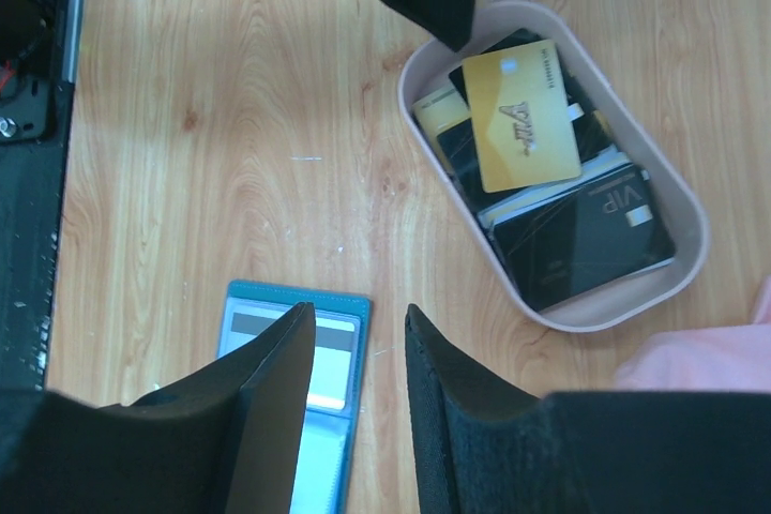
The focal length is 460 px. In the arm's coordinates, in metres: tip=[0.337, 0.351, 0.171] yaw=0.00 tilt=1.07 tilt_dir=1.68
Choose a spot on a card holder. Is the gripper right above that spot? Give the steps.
Card holder: at (259, 300)
Spot straight below the gripper: (408, 329)
Gap right in the picture ≈ -0.100 m
Gap up in the picture ≈ 0.020 m
Picture right, in the arm's axes = (cos(yaw), sin(yaw)) = (cos(0.00), sin(0.00)) = (1.000, 0.000)
Picture up, in the arm's axes = (-sin(yaw), cos(yaw)) = (0.000, 1.000)
Move = gap right · picture right + gap up · picture up = -0.100 · (1.000, 0.000) + 0.020 · (0.000, 1.000) = (-0.100, 0.020) m
Target = tip + move = (0.337, 0.351) + (-0.100, 0.020) = (0.237, 0.371) m
Distance to move = √((-0.100)² + 0.020²) = 0.102 m
Lined up (within 0.02 m)? 0.102 ≥ 0.02, so no
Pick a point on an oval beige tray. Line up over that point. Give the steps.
Oval beige tray: at (593, 311)
Spot straight below the gripper: (408, 329)
Gap right in the picture ≈ 0.105 m
Gap up in the picture ≈ 0.009 m
Picture right, in the arm's axes = (cos(yaw), sin(yaw)) = (cos(0.00), sin(0.00)) = (1.000, 0.000)
Picture up, in the arm's axes = (-sin(yaw), cos(yaw)) = (0.000, 1.000)
Move = gap right · picture right + gap up · picture up = 0.105 · (1.000, 0.000) + 0.009 · (0.000, 1.000) = (0.105, 0.009) m
Target = tip + move = (0.337, 0.351) + (0.105, 0.009) = (0.442, 0.360) m
Distance to move = √(0.105² + 0.009²) = 0.105 m
Lined up already (within 0.02 m)? 0.105 ≥ 0.02, so no
